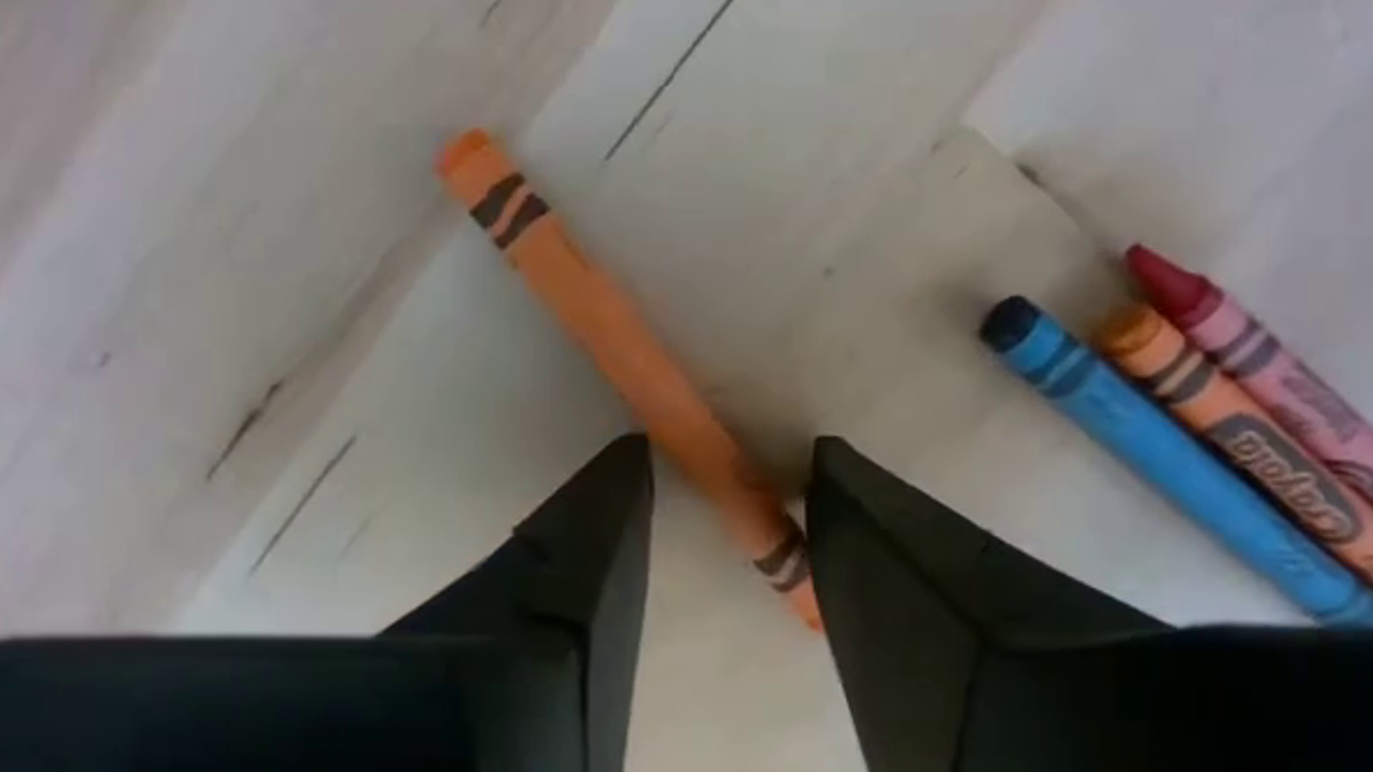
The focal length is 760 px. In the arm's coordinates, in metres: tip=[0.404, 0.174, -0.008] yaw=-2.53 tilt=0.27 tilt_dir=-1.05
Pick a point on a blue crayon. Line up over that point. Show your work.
Blue crayon: at (1038, 348)
Spot straight below the gripper: (740, 480)
Gap right in the image ≈ 0.038 m
Gap up in the image ≈ 0.020 m
Image right, in the arm's axes = (cos(yaw), sin(yaw)) = (cos(-2.53), sin(-2.53)) = (-0.819, -0.574)
Image up, in the arm's axes = (-sin(yaw), cos(yaw)) = (0.574, -0.819)
Move = gap right × image right + gap up × image up = 0.038 × (-0.819, -0.574) + 0.020 × (0.574, -0.819) = (-0.020, -0.038) m
Target = tip + move = (0.404, 0.174) + (-0.020, -0.038) = (0.384, 0.136) m
Length of the move = √((-0.020)² + (-0.038)²) = 0.043 m
Lined up before moving (within 0.02 m)? 0.043 ≥ 0.02, so no
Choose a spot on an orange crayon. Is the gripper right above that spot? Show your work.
Orange crayon: at (576, 290)
Spot straight below the gripper: (740, 480)
Gap right in the image ≈ -0.021 m
Gap up in the image ≈ 0.027 m
Image right, in the arm's axes = (cos(yaw), sin(yaw)) = (cos(-2.53), sin(-2.53)) = (-0.819, -0.574)
Image up, in the arm's axes = (-sin(yaw), cos(yaw)) = (0.574, -0.819)
Move = gap right × image right + gap up × image up = -0.021 × (-0.819, -0.574) + 0.027 × (0.574, -0.819) = (0.033, -0.010) m
Target = tip + move = (0.404, 0.174) + (0.033, -0.010) = (0.437, 0.164) m
Length of the move = √(0.033² + (-0.010)²) = 0.034 m
Lined up (within 0.02 m)? 0.034 ≥ 0.02, so no
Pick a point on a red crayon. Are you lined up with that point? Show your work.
Red crayon: at (1283, 383)
Spot straight below the gripper: (740, 480)
Gap right in the image ≈ 0.075 m
Gap up in the image ≈ 0.015 m
Image right, in the arm's axes = (cos(yaw), sin(yaw)) = (cos(-2.53), sin(-2.53)) = (-0.819, -0.574)
Image up, in the arm's axes = (-sin(yaw), cos(yaw)) = (0.574, -0.819)
Move = gap right × image right + gap up × image up = 0.075 × (-0.819, -0.574) + 0.015 × (0.574, -0.819) = (-0.053, -0.055) m
Target = tip + move = (0.404, 0.174) + (-0.053, -0.055) = (0.351, 0.119) m
Length of the move = √((-0.053)² + (-0.055)²) = 0.076 m
Lined up (within 0.02 m)? 0.076 ≥ 0.02, so no
